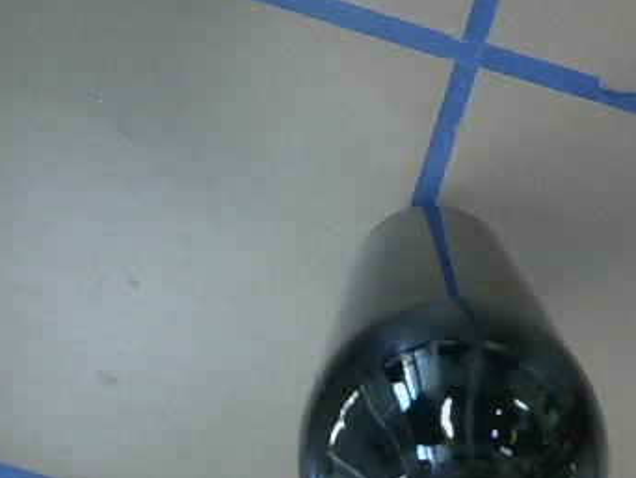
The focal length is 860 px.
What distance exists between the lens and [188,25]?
36.3cm

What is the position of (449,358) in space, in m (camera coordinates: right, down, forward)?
(0.029, 0.026, 0.186)

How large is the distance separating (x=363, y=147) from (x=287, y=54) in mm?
50

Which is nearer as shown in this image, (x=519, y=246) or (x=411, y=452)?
(x=411, y=452)

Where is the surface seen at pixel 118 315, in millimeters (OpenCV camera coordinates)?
(-87, 33, 390)

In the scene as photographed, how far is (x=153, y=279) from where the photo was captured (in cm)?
38.5

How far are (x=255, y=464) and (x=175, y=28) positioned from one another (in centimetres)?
19.3

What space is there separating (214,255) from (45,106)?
3.74 inches

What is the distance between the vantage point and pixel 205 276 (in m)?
0.381

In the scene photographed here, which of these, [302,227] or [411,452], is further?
[302,227]

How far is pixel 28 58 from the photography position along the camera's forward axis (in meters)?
0.376

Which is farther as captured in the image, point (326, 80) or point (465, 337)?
point (326, 80)

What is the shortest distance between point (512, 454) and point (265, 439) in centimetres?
22.8

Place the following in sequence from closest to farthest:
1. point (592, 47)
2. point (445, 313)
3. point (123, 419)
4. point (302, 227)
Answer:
point (445, 313)
point (592, 47)
point (302, 227)
point (123, 419)

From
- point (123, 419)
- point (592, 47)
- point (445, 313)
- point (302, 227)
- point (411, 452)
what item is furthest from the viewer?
point (123, 419)

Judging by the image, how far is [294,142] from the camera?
366mm

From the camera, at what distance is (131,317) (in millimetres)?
389

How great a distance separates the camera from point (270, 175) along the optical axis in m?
0.369

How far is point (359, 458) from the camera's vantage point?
182 mm

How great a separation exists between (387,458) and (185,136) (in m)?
0.224

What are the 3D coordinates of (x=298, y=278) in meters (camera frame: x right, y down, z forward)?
(-0.008, 0.017, 0.375)

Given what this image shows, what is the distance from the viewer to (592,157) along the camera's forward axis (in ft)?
1.144

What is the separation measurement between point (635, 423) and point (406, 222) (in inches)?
5.49
